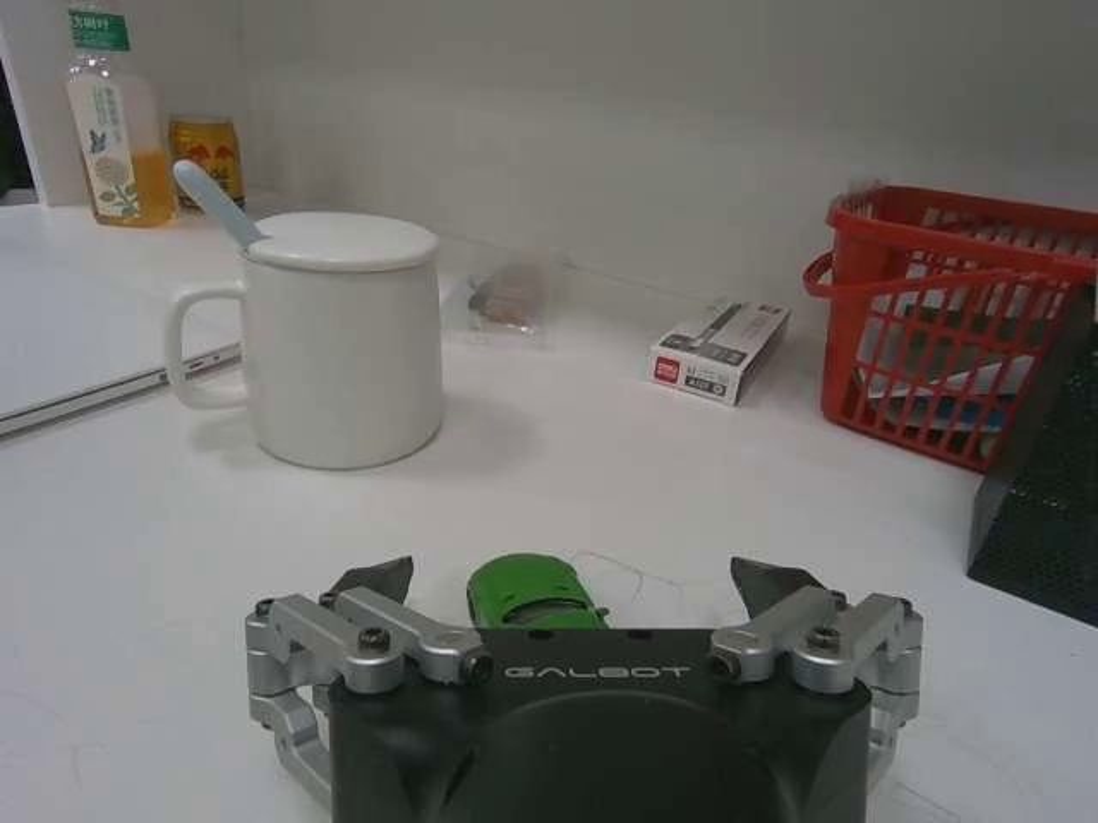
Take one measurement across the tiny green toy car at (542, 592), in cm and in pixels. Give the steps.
True span ≈ 3.9 cm
Opposite edges: (467, 592), (587, 592)
Span in the image = 587 − 467 = 120 px
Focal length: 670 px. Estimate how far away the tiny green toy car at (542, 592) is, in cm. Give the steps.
Depth = focal length × true span / span in the image = 670 × 3.9 / 120 = 21.8 cm
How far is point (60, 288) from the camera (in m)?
0.46
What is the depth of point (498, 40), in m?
0.59
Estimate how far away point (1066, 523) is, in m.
0.24
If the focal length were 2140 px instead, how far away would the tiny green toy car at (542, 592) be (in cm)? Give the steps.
Depth = focal length × true span / span in the image = 2140 × 3.9 / 120 = 69.5 cm
